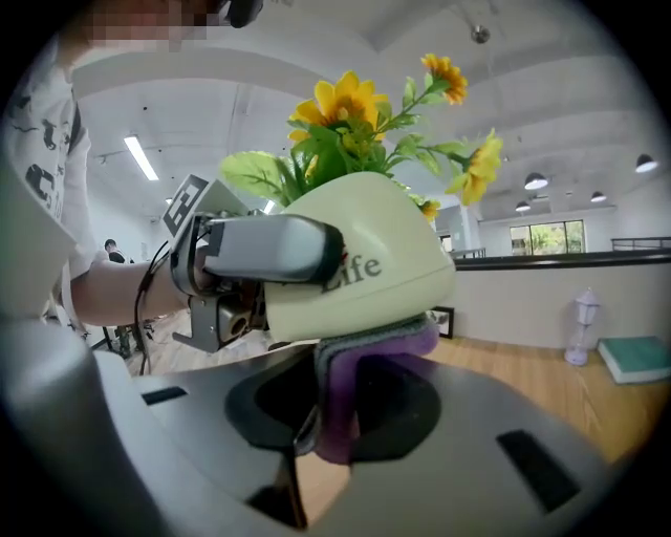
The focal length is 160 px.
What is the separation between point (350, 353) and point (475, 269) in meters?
0.55

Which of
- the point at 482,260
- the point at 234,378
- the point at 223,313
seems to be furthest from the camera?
the point at 482,260

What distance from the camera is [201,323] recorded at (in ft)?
0.32

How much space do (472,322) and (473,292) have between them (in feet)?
0.34

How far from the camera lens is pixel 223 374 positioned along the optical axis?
0.05 metres

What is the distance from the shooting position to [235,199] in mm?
121

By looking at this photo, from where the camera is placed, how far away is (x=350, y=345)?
75 millimetres

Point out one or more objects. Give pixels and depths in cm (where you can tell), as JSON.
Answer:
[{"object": "cream pot", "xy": [362, 267]}, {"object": "purple cloth", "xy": [380, 344], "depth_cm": 7.5}]

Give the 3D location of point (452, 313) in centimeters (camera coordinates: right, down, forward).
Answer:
(39.3, 16.3, 44.7)

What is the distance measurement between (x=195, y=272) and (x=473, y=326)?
0.67 metres

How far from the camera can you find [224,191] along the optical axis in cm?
10.6

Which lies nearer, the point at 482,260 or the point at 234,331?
the point at 234,331

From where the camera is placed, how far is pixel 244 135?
6.947 feet

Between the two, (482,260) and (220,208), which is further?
(482,260)

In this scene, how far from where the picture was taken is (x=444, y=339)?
447 millimetres

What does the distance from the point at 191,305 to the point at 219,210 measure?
80mm

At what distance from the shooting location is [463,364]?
30.5 centimetres

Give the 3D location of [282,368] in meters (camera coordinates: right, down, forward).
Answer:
(-0.026, 0.051, 0.067)
